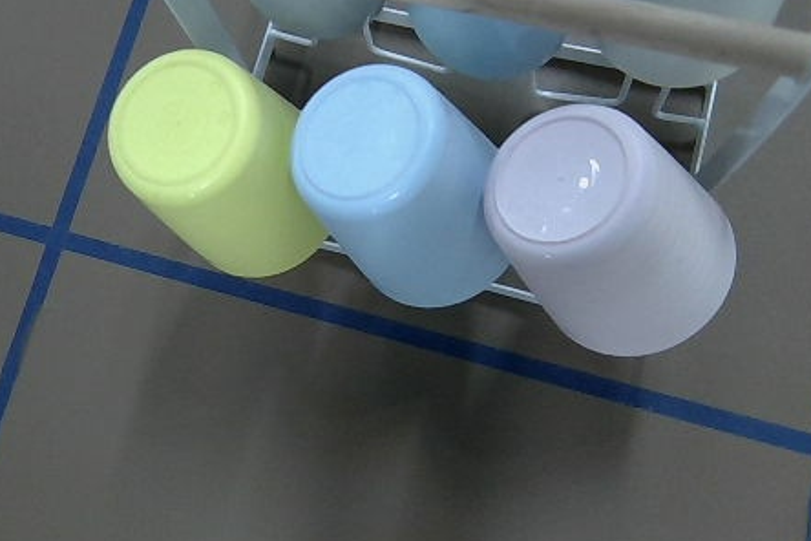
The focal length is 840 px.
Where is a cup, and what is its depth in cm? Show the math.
Position in the image: (607, 229)
Edges: (538, 299), (675, 162)
Size in the image = sqrt((675 - 538)^2 + (299 - 162)^2) = 194 px
Real size ≈ 6.3 cm
Depth = focal length * real size / size in the image = 840 * 6.3 / 194 = 27.3 cm
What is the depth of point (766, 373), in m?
0.397
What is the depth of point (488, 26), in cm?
32.5
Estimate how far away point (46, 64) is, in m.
0.478
